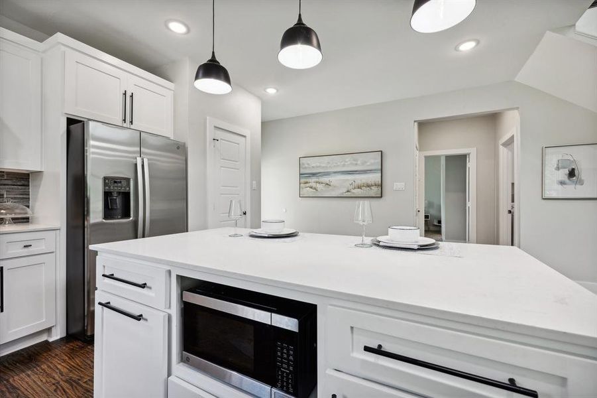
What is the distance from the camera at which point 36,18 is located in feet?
7.23

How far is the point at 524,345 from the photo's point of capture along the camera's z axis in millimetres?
540

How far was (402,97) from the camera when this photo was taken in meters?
4.04

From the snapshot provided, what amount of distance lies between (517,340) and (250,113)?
384 cm

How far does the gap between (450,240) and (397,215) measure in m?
2.49

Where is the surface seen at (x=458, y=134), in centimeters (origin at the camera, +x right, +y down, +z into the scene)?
(295, -118, 493)

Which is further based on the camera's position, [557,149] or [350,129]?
[350,129]

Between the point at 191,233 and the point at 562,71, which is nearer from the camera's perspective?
the point at 191,233

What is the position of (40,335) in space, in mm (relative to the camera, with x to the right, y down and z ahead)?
(-1995, 1059, 2064)

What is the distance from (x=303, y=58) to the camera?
1.53 m

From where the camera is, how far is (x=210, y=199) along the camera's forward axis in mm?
3133

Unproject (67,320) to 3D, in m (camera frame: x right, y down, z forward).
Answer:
(-1.86, 0.97, 2.14)

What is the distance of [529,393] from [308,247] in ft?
2.92

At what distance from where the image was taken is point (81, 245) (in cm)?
203

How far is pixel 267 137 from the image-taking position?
540 cm

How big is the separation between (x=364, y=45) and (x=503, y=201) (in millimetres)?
3438

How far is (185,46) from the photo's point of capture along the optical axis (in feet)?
8.68

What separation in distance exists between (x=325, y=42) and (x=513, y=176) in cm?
359

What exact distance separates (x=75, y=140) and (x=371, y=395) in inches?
101

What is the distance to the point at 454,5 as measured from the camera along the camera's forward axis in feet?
3.95

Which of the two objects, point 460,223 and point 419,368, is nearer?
point 419,368

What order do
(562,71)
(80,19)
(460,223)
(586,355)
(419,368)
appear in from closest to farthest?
(586,355) < (419,368) < (80,19) < (562,71) < (460,223)

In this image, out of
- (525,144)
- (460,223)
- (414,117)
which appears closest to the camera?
(525,144)
